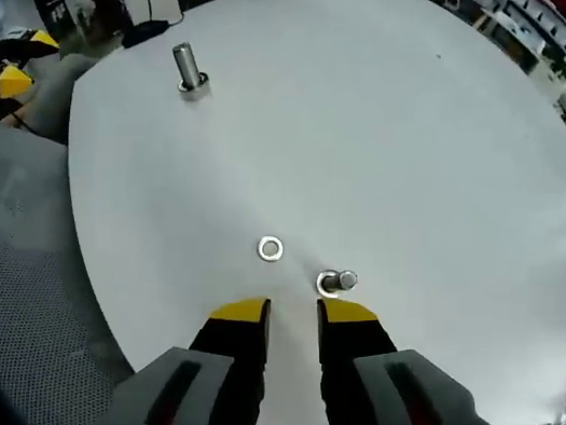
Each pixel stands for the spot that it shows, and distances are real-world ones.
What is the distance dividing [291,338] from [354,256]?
0.08m

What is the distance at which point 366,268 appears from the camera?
0.530 feet

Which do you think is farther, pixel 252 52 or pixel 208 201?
pixel 252 52

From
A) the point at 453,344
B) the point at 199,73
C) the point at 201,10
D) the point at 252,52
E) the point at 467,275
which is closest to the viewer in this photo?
the point at 453,344

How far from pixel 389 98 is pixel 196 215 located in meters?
0.24

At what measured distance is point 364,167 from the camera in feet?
0.62

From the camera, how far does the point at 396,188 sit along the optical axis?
18.3 centimetres

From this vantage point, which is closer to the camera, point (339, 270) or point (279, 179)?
point (339, 270)

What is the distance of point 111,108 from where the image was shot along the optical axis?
0.759ft

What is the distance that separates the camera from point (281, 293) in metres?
0.16

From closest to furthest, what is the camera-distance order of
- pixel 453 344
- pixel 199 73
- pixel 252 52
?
pixel 453 344 < pixel 199 73 < pixel 252 52

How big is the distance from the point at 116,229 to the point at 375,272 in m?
0.23

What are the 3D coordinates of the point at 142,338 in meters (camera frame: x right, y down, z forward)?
(-0.115, 0.107, 0.142)

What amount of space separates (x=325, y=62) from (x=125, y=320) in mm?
359

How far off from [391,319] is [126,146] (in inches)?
12.13

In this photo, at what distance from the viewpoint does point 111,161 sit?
0.654 feet

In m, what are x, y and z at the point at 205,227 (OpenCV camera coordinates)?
(-0.062, 0.012, 0.174)

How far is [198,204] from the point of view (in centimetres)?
18.1

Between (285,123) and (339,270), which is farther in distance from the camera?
(285,123)

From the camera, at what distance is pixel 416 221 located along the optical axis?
0.17 metres

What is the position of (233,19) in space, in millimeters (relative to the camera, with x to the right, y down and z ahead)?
(-93, -352, 301)

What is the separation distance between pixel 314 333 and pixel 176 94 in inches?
11.34

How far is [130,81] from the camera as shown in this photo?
0.25 m
